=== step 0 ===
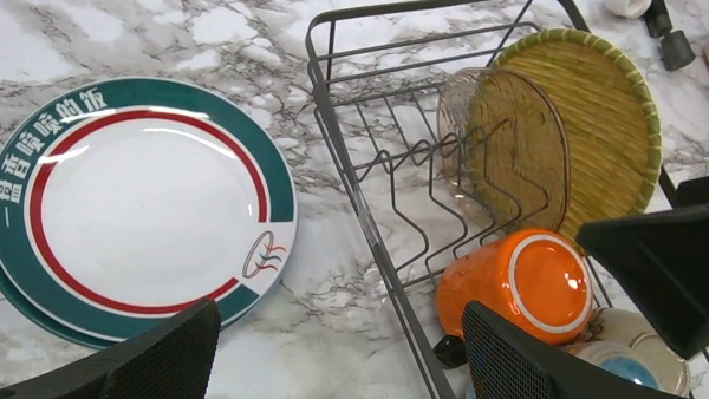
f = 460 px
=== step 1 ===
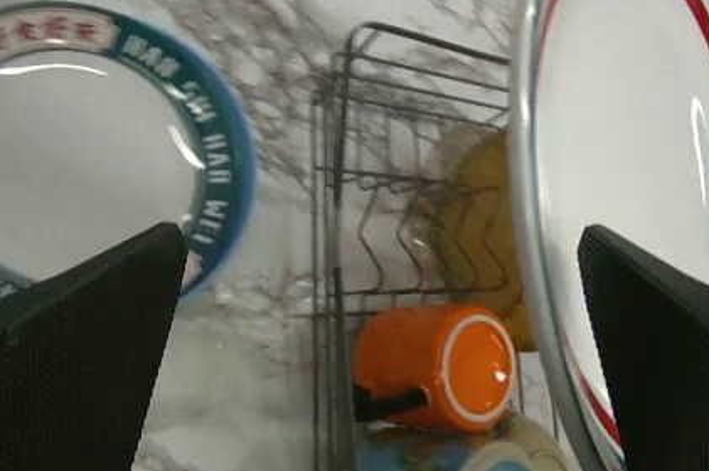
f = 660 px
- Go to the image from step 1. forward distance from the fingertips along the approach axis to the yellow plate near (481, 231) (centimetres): 22.2
